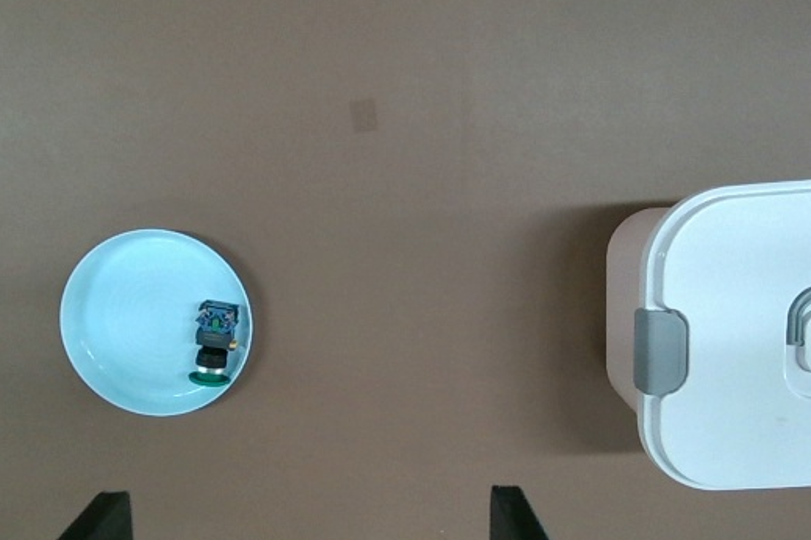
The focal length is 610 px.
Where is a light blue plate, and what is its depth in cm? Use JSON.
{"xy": [122, 326], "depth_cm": 60.0}
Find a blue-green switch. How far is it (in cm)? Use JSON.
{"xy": [216, 342], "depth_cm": 57.2}
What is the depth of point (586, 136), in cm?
57.6
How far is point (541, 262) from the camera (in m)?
0.594
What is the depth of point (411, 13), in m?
0.558
